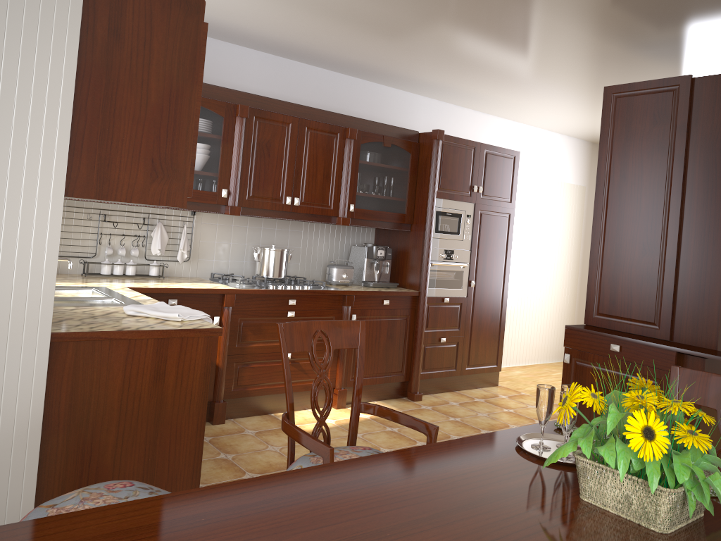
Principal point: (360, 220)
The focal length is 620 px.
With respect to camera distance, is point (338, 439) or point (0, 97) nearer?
point (0, 97)

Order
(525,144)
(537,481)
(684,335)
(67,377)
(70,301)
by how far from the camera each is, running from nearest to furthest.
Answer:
(537,481) → (67,377) → (70,301) → (684,335) → (525,144)

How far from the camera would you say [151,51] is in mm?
2203

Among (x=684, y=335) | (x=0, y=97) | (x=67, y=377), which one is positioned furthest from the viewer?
(x=684, y=335)

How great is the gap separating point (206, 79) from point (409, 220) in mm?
1796

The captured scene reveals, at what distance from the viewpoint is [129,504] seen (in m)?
1.02

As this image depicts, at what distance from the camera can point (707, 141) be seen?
3.19m

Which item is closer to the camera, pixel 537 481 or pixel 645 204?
pixel 537 481

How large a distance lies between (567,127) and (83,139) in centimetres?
517

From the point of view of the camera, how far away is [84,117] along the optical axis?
2.08m

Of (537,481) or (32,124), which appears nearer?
(537,481)

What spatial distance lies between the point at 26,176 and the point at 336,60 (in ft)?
9.78

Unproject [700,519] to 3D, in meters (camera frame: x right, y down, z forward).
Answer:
(0.63, 0.55, 1.16)

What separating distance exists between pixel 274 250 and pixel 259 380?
0.84m

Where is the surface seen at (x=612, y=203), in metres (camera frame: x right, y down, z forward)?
(1.44, -0.10, 3.56)

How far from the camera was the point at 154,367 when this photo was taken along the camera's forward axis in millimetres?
2237

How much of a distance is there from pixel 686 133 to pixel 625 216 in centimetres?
54

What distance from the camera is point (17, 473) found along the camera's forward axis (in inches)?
74.7

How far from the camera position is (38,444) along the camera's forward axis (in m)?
1.96

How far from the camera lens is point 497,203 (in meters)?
5.21

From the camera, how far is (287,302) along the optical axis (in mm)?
4016

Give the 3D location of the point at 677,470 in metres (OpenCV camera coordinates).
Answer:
(0.55, 0.43, 1.07)

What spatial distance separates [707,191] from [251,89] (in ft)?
9.66
